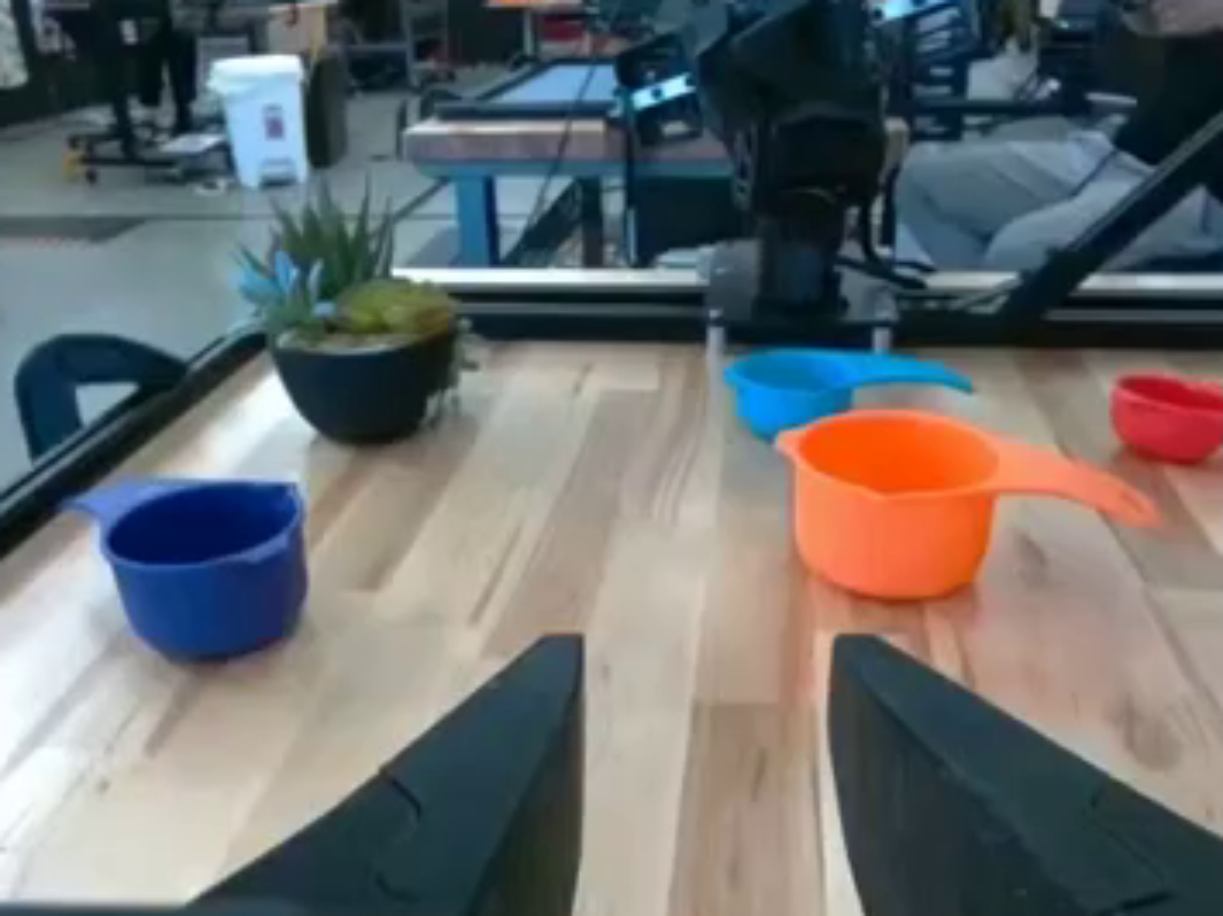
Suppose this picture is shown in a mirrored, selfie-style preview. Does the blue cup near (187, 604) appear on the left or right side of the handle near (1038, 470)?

Right

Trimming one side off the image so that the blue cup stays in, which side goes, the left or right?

Right

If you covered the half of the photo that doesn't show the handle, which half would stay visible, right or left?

Right

